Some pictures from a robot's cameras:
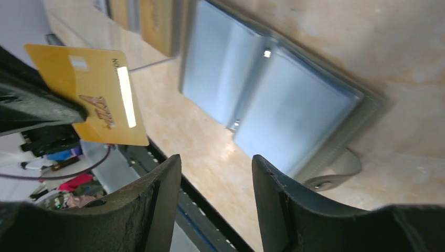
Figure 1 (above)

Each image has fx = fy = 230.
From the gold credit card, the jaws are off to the right as seen in the photo.
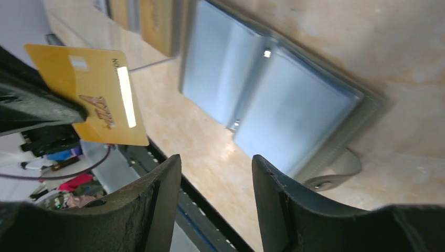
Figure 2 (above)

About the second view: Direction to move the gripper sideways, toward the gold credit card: left.
